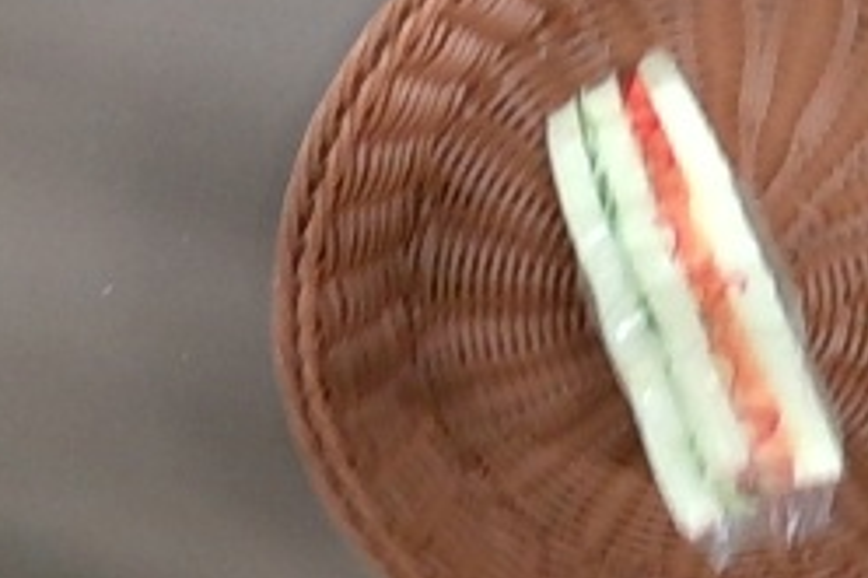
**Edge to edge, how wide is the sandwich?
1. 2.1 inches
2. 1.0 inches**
1

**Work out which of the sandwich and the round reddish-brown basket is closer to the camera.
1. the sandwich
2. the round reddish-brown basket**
1

